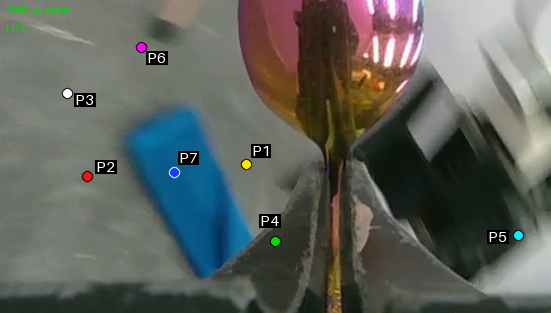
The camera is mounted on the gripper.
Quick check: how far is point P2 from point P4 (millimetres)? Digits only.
416

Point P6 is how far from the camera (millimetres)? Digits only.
588

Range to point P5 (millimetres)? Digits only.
313

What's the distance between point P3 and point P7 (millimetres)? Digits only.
117

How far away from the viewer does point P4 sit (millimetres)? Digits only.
95

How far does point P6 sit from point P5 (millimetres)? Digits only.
413

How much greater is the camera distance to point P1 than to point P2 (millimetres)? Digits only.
193

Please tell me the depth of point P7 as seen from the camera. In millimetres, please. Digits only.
548

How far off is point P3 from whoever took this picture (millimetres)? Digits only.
493

